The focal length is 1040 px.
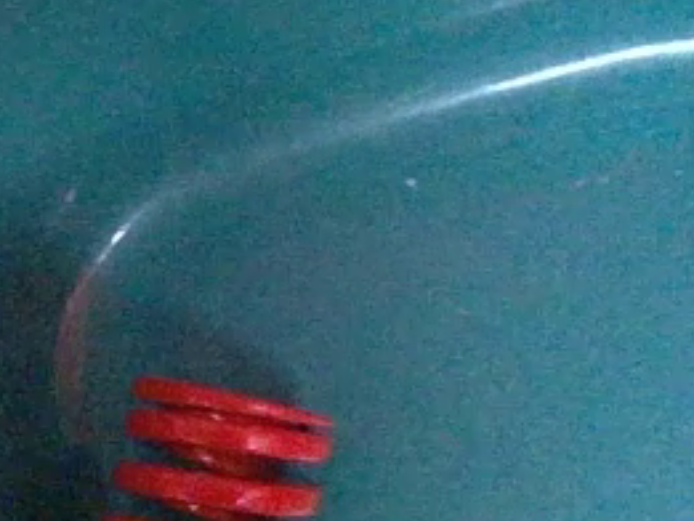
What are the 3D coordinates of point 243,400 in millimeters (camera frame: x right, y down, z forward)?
(-14, 19, 139)

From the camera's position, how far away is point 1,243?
14.8 cm

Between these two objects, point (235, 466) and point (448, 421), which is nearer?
point (235, 466)

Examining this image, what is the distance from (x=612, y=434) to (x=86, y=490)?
79 mm

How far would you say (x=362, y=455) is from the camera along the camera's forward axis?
0.16 meters

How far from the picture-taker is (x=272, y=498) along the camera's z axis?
0.449 ft

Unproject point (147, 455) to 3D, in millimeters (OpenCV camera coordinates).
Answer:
(-31, 30, 160)

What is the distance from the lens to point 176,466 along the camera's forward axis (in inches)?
5.52

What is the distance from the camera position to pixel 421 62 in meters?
0.16

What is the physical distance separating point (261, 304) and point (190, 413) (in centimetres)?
3.1

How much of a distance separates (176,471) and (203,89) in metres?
0.06

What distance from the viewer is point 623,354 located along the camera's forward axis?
6.23 inches

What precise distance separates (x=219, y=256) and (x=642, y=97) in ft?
0.23

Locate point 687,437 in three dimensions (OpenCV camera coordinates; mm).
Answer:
(47, 25, 155)

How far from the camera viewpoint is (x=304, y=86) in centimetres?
16.0

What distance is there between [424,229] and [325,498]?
44mm

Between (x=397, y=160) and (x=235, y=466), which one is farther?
(x=397, y=160)

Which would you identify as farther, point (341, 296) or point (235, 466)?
point (341, 296)

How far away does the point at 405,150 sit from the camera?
16.8 cm

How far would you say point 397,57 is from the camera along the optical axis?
0.16 metres

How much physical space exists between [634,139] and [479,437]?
0.05 m
